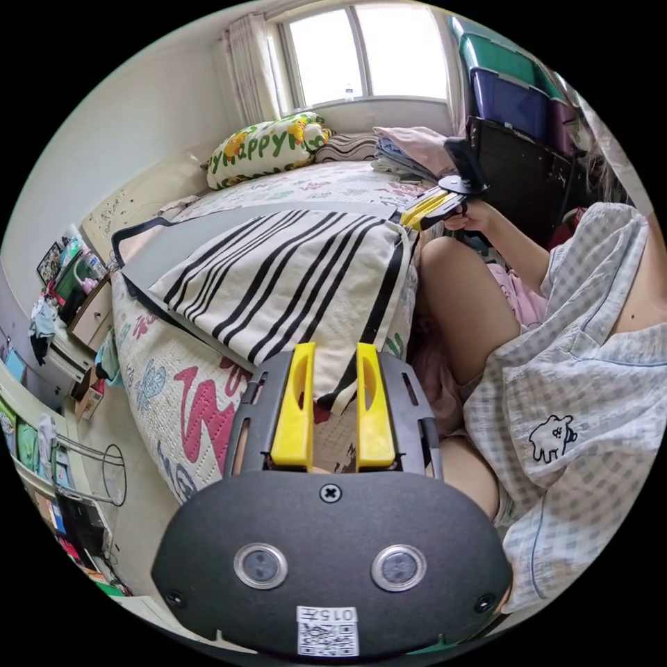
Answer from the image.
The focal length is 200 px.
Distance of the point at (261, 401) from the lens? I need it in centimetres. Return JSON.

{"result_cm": 7.9}

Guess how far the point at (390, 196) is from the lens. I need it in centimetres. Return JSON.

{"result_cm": 45.0}

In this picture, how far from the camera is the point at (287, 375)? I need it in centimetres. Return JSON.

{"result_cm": 9.3}

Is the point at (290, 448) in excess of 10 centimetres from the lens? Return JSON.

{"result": false}

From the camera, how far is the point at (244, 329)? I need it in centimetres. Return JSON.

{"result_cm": 18.9}

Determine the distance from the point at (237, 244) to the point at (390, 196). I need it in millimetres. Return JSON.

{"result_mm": 438}

